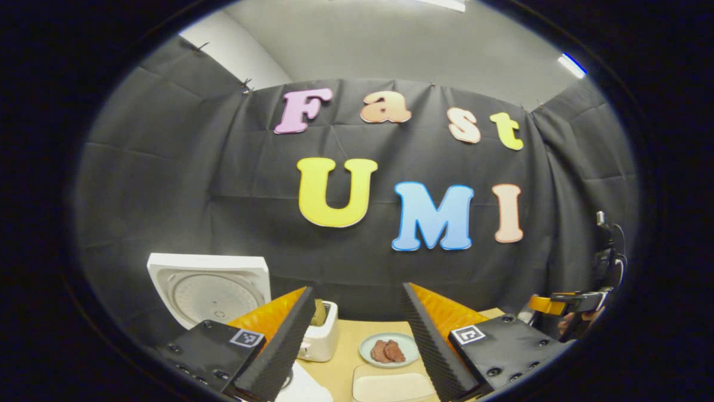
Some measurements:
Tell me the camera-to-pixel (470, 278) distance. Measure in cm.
71.8
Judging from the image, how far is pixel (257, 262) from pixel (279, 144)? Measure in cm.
77.1
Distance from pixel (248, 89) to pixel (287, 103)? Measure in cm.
50.1
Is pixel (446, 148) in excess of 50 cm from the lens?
Yes
